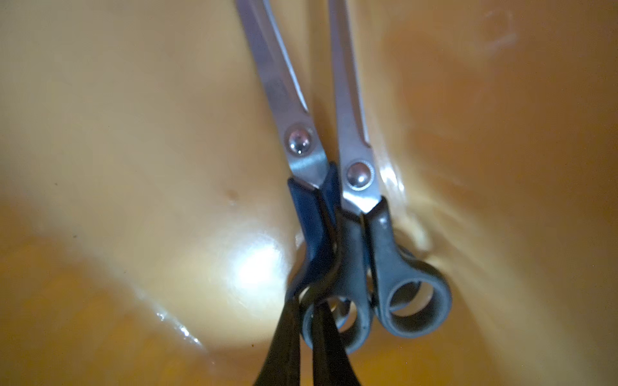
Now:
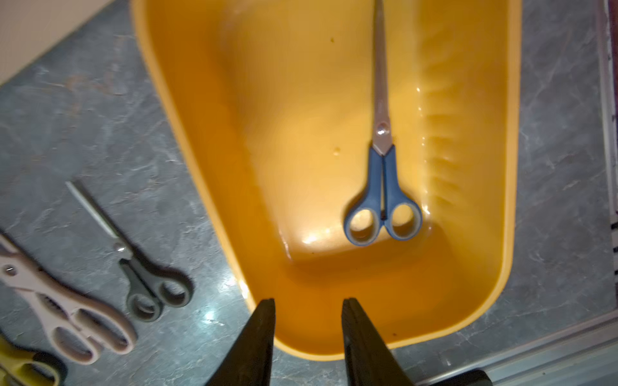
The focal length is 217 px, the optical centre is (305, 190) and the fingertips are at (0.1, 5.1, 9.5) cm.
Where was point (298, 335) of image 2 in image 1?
out of view
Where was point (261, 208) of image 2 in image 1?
[131, 319]
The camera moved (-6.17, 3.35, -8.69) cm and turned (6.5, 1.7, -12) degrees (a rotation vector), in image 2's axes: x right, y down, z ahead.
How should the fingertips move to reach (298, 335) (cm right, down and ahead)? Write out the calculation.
Same point in image 1: out of view, so can't triangulate
Depth ≈ 15.6 cm
Right of the camera ≈ -0.5 cm
Down from the camera ≈ 9.8 cm
Offset = (right, down, depth) - fingertips = (-0.5, 9.8, 15.6) - (0.1, 5.1, 9.5) = (-0.6, 4.7, 6.1) cm
Would closing now pinch that exact spot? no
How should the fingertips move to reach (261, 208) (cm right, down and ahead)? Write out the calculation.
Same point in image 1: (131, 319)
Lens distortion: small
Corrected for the turn = (131, 319) rotated by (-6.5, -1.7, 12) degrees = (79, 314)
Shift in x = 79 - 261 = -182 px
Pixels from centre = 79 - 305 = -226 px
Depth = (focal length × move right - pixels from centre × move ahead) / shift = (217 × (-6.17) - (-226) × (-8.69)) / (-182) = (-1338.89 - 1963.94) / (-182) = -3302.83 / (-182) = 18.1 cm
Right of the camera = (x - centre x) × depth / focal length = (261 - 305) × 18.1 / 217 = -3.7 cm
Down from the camera = (y - centre y) × depth / focal length = (208 - 190) × 18.1 / 217 = 1.5 cm
Offset = (right, down, depth) - fingertips = (-3.7, 1.5, 18.1) - (0.1, 5.1, 9.5) = (-3.8, -3.6, 8.6) cm
Would closing now pinch that exact spot? no
